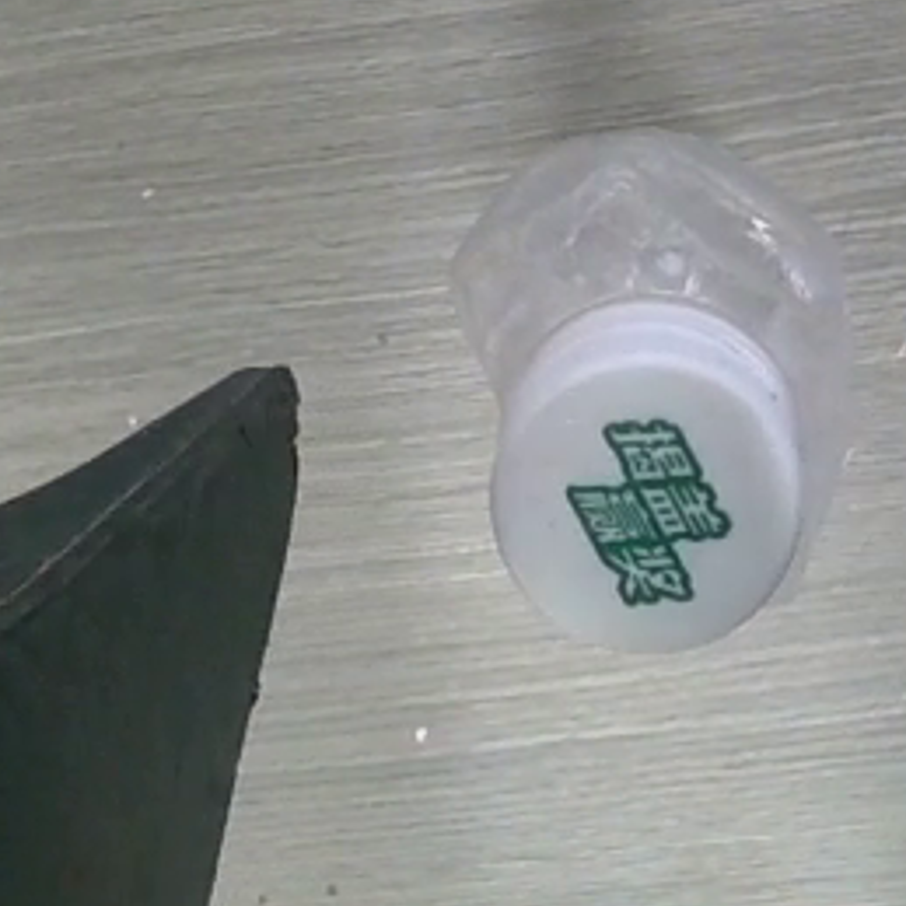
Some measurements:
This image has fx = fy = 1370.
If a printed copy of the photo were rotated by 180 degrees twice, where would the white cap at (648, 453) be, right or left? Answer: right
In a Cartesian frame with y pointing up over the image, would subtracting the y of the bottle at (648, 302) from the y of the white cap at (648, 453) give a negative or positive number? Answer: negative
